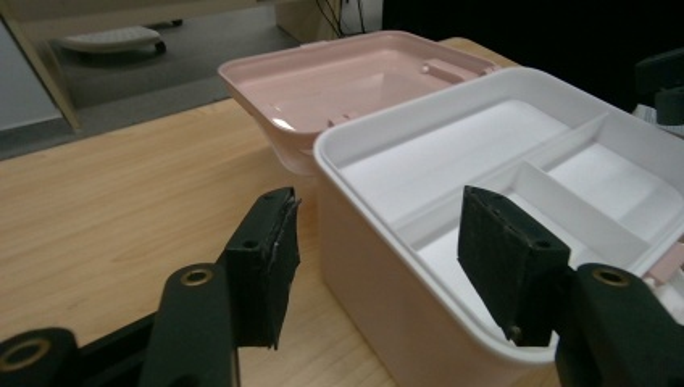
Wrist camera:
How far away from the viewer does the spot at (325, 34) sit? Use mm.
1725 millimetres
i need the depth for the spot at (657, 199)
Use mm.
227 millimetres
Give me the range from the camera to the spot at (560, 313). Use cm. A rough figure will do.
7 centimetres
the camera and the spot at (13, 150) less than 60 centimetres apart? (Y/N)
N
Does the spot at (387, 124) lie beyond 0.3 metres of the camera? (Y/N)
N
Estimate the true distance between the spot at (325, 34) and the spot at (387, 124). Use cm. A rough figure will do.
166 centimetres
